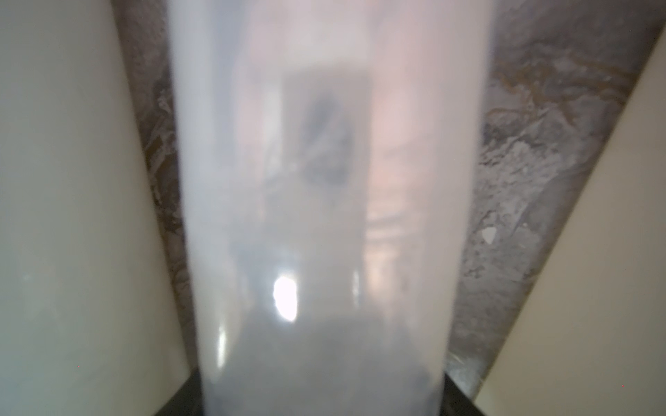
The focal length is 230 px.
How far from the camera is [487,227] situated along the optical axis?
87mm

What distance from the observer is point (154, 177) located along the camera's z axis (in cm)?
9.2

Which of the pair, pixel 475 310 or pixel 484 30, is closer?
pixel 484 30

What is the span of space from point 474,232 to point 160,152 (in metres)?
0.123

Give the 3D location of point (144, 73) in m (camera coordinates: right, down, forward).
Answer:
(-0.063, -0.044, 0.084)

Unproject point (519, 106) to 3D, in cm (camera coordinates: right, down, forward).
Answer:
(6.7, -3.1, 7.8)

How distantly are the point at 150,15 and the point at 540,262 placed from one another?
0.163m

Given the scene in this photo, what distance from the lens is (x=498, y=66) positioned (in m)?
0.076

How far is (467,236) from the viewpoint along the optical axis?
0.287ft

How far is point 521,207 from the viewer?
8.4 cm

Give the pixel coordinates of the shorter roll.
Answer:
[324, 180]

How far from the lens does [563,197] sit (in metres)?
0.082

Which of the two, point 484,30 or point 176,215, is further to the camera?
point 176,215

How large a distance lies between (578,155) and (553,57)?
0.031 m

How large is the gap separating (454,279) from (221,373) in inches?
3.32

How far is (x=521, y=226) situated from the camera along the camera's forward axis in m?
0.086

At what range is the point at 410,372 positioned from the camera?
6.4 cm
